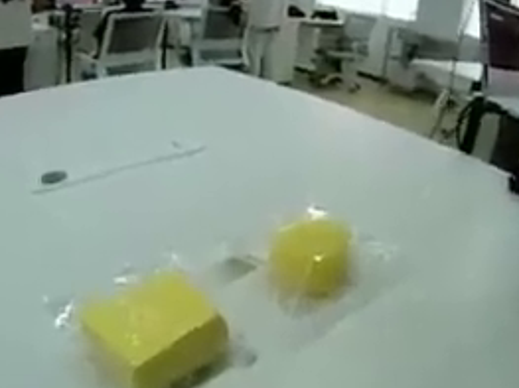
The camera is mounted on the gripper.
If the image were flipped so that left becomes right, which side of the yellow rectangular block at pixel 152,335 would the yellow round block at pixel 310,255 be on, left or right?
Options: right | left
left

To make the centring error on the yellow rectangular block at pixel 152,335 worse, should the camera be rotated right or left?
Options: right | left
right

